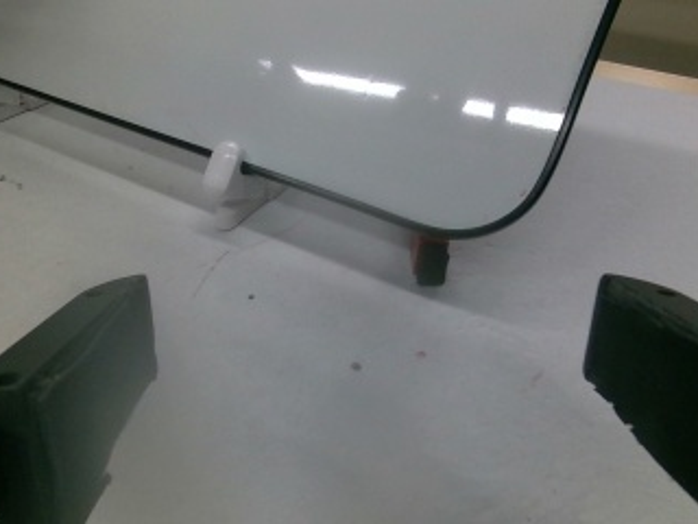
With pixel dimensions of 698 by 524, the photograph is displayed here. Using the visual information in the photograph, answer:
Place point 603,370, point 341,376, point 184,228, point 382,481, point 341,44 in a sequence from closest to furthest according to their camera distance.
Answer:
point 603,370 → point 382,481 → point 341,376 → point 341,44 → point 184,228

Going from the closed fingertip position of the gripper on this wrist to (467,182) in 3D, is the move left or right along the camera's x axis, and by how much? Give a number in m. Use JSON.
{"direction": "right", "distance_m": 0.036}

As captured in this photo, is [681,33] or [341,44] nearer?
[341,44]

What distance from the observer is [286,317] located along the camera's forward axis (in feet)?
0.541

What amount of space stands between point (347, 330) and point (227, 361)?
4.1cm

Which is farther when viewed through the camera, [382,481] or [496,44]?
[496,44]

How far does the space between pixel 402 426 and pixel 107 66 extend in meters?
0.195

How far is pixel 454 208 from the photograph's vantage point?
0.159m

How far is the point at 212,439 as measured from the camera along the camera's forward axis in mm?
132

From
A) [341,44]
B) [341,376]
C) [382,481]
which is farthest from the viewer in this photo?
[341,44]

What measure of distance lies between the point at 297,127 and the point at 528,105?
3.14 inches

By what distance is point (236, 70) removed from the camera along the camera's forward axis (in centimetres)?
18.5

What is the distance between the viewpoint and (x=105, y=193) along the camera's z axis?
21.0 cm

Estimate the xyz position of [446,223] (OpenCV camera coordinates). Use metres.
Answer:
(0.032, -0.013, 0.159)

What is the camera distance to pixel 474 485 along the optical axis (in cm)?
12.8

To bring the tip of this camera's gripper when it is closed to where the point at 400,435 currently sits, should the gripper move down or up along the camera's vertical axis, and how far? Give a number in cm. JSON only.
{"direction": "down", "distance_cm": 4.3}

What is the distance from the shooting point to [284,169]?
0.583ft

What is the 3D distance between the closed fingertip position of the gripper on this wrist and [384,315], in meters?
0.057

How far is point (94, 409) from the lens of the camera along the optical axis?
66mm

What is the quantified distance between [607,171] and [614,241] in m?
0.056

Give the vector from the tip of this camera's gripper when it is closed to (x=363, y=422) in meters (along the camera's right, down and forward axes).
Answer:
(0.001, 0.040, 0.026)

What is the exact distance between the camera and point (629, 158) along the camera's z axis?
25.2cm

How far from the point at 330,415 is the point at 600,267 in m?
0.125

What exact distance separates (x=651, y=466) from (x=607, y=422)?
0.015 m

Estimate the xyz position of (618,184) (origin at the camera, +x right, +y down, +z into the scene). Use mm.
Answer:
(130, -38, 235)

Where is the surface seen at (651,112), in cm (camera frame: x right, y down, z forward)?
(18.1, -9.0, 29.1)

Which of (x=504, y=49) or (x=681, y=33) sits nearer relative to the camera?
(x=504, y=49)
